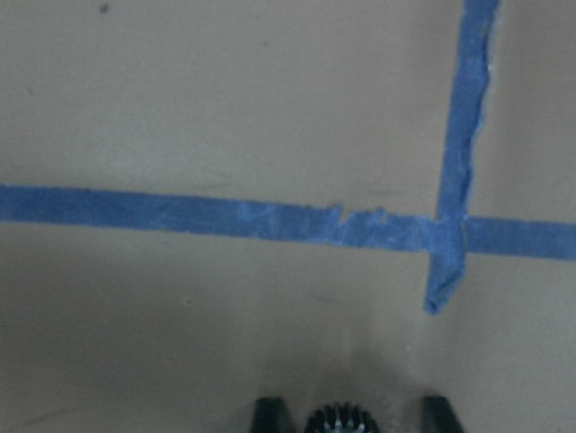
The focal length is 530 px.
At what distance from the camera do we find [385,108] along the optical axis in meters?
0.14

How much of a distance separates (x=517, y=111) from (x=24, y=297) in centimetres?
14.1

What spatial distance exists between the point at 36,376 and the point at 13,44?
9.0 cm

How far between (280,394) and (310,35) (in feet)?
0.32

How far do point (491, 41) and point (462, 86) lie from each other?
1.3 cm

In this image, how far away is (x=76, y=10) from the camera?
13.6 cm

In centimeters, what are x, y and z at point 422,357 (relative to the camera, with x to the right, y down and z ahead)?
(3.8, 4.0, 14.6)

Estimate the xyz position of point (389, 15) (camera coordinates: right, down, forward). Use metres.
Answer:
(0.025, -0.050, 0.133)

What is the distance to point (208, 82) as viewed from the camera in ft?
0.45

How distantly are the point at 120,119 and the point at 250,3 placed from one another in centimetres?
4.4

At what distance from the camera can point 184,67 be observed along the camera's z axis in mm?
137

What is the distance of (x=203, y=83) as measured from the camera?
0.14 meters

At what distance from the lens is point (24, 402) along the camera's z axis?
0.15 meters

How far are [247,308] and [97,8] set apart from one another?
0.09 metres

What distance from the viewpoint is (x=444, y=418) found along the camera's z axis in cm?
13.3

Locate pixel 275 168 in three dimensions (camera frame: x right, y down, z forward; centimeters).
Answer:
(-0.3, -1.3, 13.9)

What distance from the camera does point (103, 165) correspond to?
14.1 cm

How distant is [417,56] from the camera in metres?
0.13
